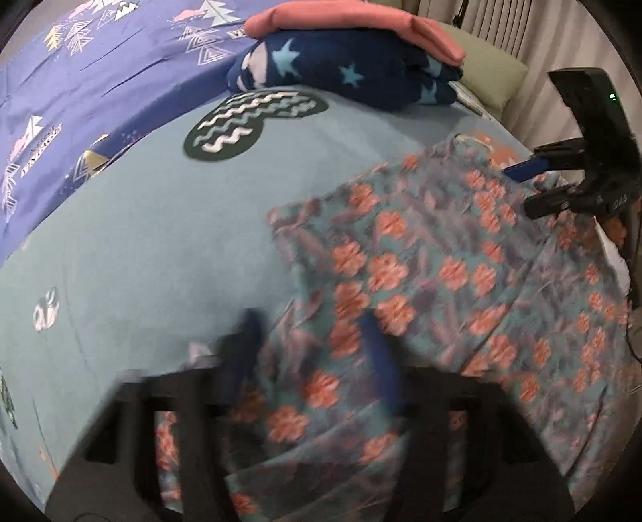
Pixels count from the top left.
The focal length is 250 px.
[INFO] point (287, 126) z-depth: 18.3 cm
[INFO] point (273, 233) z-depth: 12.7 cm
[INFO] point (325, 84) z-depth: 21.4 cm
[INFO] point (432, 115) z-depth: 21.6 cm
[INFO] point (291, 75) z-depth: 23.0 cm
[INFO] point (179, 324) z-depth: 10.5 cm
